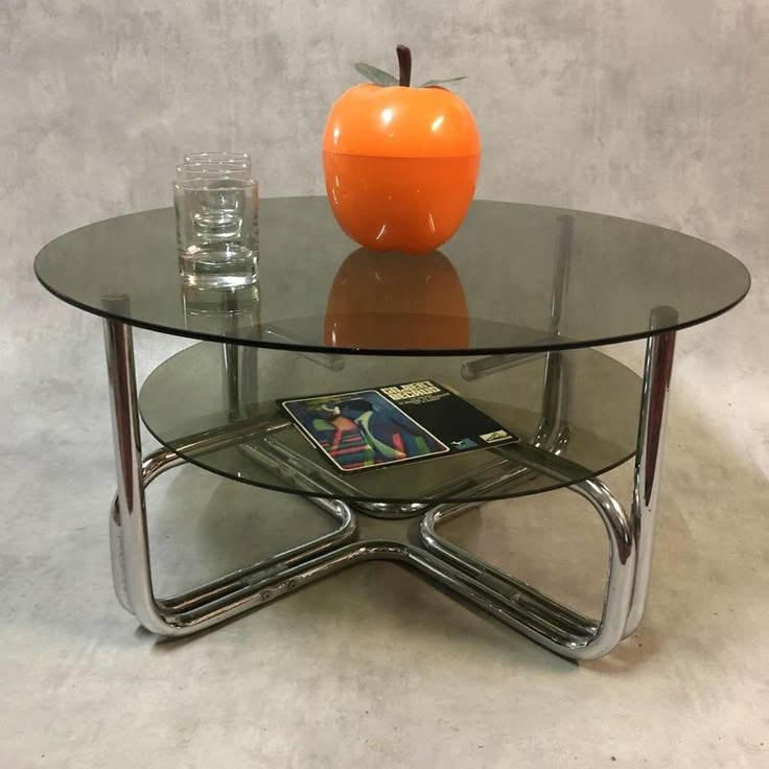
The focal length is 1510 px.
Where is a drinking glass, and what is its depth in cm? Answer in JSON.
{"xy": [217, 231], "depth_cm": 154.3}
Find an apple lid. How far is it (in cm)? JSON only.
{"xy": [400, 123], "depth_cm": 153.8}
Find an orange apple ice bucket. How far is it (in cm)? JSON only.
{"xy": [400, 165], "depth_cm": 154.6}
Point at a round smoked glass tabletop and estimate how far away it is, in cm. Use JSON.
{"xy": [405, 292], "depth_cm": 149.5}
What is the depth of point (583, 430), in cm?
163.3
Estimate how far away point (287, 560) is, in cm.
167.1
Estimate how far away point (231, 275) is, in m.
1.51
